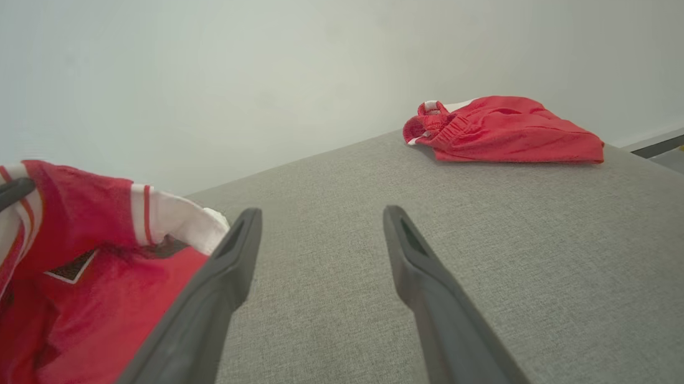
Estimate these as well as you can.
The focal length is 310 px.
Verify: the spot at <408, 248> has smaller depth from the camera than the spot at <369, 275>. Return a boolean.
True

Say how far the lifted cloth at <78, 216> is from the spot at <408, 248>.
24.4 centimetres

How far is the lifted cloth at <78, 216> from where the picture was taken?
21.3 centimetres

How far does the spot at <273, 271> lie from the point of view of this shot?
25.7 centimetres

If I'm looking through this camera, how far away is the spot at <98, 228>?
22.2 centimetres

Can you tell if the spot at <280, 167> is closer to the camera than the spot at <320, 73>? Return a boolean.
True

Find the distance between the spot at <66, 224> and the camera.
20.9 centimetres

